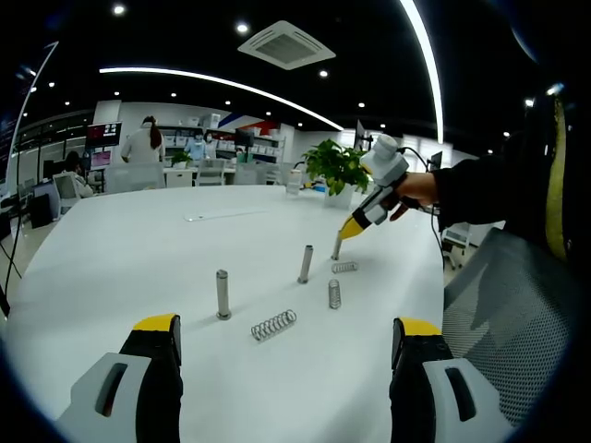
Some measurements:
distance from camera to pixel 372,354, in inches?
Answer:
Looks like 6.3 in.
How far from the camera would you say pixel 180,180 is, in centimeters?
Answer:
Roughly 251.8 cm.
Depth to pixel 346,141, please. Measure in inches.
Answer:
Close to 223.5 in.
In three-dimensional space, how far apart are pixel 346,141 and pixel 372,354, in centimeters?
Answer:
It's about 648.2 cm.
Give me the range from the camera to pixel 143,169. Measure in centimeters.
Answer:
Its depth is about 95.4 cm.
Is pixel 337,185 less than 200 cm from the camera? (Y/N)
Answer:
Y.
